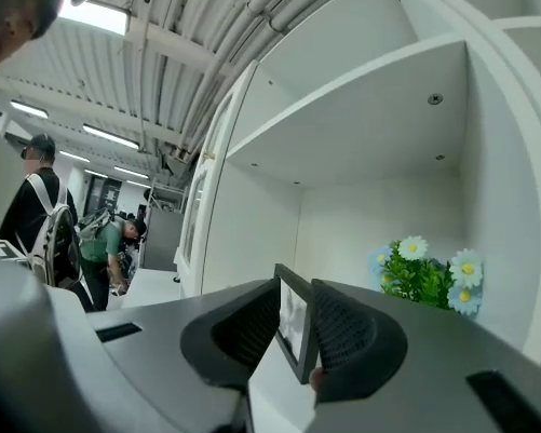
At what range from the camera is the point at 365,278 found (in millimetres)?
286

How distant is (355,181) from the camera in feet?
1.053

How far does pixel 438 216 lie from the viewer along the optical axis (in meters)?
0.188

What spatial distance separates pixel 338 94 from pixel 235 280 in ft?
1.232

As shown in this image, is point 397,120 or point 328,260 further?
point 328,260

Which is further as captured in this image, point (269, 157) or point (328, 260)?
point (328, 260)

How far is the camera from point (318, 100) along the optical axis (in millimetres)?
142

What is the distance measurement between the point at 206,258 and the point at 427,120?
16.22 inches

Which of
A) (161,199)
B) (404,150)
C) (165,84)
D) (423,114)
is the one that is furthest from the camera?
(161,199)

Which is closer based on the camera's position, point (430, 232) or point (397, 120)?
point (397, 120)

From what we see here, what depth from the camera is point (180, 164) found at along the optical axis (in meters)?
3.365

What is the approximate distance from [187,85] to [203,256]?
87.48 inches

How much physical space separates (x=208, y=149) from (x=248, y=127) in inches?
9.14

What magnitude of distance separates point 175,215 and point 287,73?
8.273 ft

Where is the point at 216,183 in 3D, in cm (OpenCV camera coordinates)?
(-11.0, -6.6, 32.5)

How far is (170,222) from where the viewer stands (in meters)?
2.322

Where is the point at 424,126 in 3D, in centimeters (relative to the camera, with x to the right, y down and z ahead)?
(17.6, -10.3, 12.1)

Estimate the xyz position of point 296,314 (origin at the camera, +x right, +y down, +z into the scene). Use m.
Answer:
(0.032, 0.136, 0.208)

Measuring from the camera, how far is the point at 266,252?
1.309 ft

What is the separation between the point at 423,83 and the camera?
3.01 inches

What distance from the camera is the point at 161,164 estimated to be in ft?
10.870

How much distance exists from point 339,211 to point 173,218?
2580 millimetres

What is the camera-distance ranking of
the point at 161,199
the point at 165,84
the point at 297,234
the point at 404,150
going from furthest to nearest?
the point at 161,199 → the point at 165,84 → the point at 297,234 → the point at 404,150
